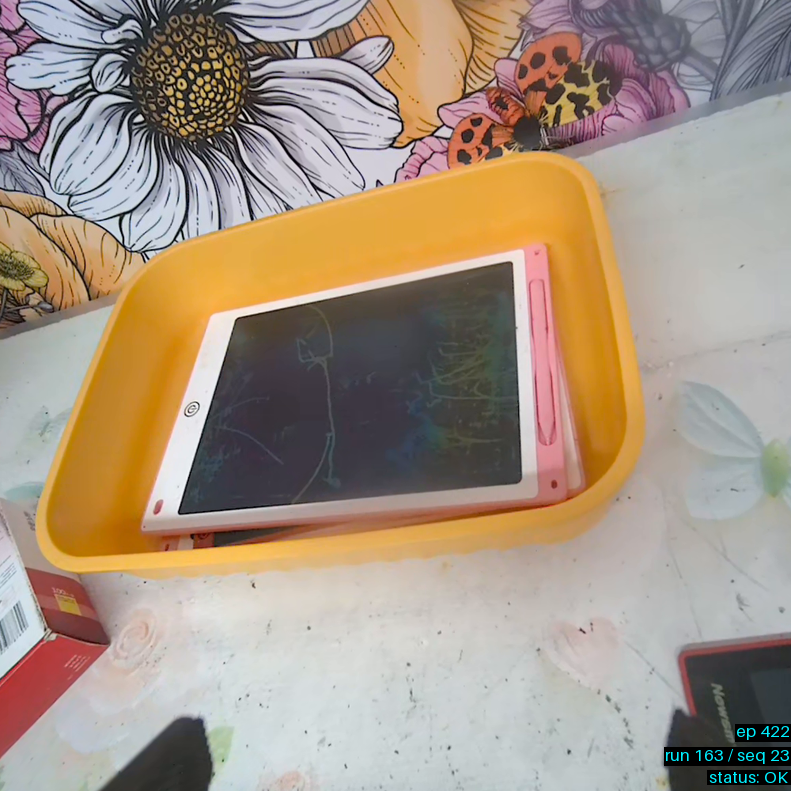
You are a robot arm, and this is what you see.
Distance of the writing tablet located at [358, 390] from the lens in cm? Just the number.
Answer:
36.6
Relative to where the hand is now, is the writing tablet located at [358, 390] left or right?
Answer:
left
